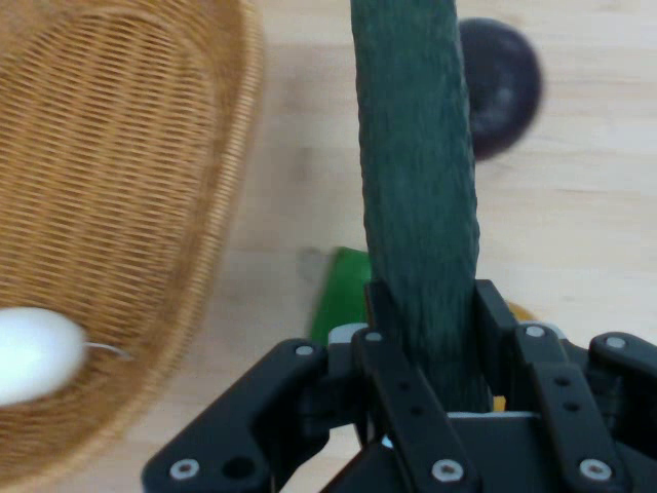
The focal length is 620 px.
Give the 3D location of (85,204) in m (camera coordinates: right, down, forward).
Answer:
(-0.160, -0.027, 0.410)

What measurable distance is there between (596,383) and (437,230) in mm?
59

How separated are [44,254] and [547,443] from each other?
1.226ft

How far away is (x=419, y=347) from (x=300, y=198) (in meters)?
0.231

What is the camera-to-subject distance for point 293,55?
42.5 centimetres

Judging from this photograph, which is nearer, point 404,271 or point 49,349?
point 404,271

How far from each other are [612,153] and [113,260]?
31.6 centimetres

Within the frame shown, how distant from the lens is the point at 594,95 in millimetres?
391

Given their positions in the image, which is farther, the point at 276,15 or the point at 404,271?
the point at 276,15

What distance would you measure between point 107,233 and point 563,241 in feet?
0.930

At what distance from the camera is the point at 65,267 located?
0.402 metres

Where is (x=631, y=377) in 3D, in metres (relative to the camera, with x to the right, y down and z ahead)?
(0.068, 0.030, 0.142)

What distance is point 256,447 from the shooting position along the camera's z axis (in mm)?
109

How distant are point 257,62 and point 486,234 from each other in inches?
6.62

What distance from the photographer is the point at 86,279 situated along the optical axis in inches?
15.64

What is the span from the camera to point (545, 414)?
109 mm

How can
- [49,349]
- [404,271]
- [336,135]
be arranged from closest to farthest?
[404,271]
[49,349]
[336,135]

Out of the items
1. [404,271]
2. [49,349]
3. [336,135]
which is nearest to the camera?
[404,271]

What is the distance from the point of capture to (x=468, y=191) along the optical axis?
0.188 m

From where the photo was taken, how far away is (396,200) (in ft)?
0.604

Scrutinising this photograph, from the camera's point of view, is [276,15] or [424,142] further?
[276,15]

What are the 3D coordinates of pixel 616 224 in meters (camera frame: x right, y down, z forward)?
(0.169, -0.013, 0.368)

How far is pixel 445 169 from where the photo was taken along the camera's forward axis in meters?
0.184
